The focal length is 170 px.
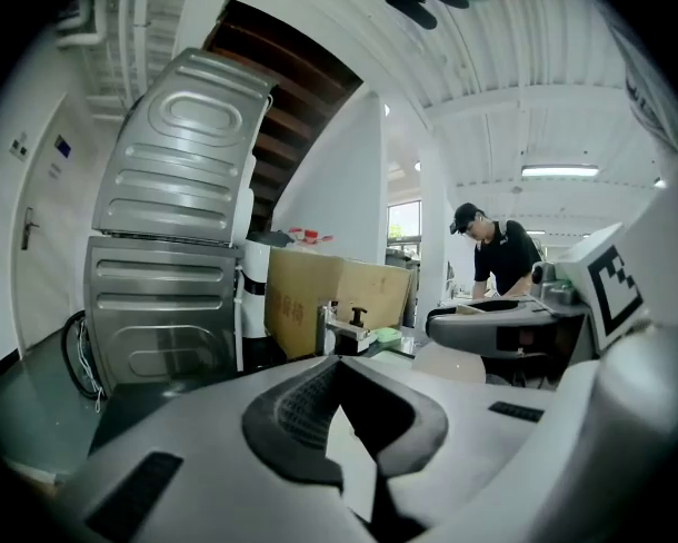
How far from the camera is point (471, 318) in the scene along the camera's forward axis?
10.6 cm

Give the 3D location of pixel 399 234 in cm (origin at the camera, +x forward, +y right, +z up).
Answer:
(461.0, 173.6, 107.6)

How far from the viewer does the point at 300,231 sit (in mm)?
790

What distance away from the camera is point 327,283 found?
20.72 inches

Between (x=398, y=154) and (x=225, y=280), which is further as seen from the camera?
(x=398, y=154)

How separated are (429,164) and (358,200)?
1.173m

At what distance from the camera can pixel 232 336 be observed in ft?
1.711

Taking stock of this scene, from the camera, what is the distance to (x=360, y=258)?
112.4 cm

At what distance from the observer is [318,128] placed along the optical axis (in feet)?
4.469

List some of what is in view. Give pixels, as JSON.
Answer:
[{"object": "person", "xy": [497, 257]}]

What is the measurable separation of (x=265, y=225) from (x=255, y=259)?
122.5cm

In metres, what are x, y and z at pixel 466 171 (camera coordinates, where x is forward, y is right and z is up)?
(2.184, 2.127, 1.685)

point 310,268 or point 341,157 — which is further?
point 341,157

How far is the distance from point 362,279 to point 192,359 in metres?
0.649

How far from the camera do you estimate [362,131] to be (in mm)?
1165

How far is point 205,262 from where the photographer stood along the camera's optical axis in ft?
1.485

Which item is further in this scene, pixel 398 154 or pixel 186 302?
pixel 398 154

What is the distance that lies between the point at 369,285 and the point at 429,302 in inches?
48.77
